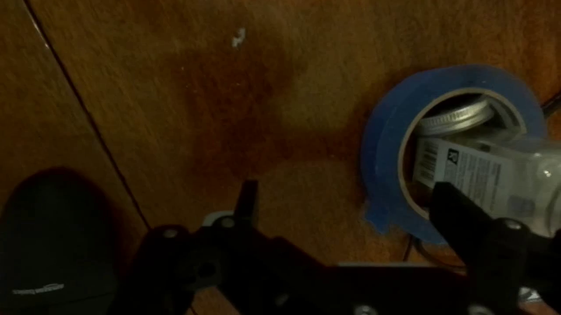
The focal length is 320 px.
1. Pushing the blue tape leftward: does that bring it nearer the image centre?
yes
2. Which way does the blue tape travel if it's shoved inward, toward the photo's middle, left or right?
left
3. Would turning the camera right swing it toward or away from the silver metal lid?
toward
